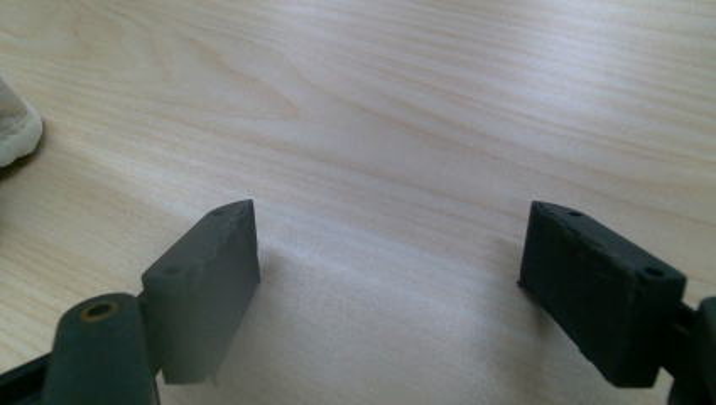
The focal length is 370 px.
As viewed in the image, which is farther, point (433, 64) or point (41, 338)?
point (433, 64)

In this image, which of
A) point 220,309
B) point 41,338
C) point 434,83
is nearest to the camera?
point 220,309

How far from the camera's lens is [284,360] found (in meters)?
0.096

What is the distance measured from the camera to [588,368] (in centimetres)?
9.5

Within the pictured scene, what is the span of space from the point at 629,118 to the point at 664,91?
2.3 cm

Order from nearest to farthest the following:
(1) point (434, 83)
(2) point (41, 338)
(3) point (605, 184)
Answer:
(2) point (41, 338)
(3) point (605, 184)
(1) point (434, 83)

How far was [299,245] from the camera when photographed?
0.112m

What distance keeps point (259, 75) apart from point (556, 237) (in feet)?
0.399

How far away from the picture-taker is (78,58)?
0.152m

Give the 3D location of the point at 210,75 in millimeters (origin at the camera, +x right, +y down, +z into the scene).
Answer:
(-59, -51, 147)

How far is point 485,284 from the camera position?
0.346 ft

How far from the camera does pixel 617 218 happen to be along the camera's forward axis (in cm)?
11.6

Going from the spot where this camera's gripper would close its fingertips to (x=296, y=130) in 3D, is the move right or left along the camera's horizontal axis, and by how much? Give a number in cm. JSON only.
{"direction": "left", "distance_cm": 3.1}

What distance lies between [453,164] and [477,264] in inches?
1.41

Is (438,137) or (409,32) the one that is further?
(409,32)

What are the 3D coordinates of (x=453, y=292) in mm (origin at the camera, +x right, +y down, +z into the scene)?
(27, 26, 105)

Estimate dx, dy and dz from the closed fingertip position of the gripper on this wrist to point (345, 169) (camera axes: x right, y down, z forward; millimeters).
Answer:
(-13, -18, 12)

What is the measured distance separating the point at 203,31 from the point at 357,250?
0.400 feet

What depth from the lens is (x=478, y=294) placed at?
4.10 inches

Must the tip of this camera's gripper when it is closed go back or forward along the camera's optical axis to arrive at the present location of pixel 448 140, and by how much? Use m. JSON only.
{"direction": "forward", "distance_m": 0.018}

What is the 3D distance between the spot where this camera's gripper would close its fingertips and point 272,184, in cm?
4.0

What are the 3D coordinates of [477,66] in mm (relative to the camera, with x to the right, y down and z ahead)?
(48, -55, 148)

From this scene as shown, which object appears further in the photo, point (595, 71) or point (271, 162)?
point (595, 71)

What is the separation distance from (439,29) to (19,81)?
0.568 ft

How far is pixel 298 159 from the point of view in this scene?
0.127 meters

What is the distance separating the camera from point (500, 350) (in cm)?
9.7
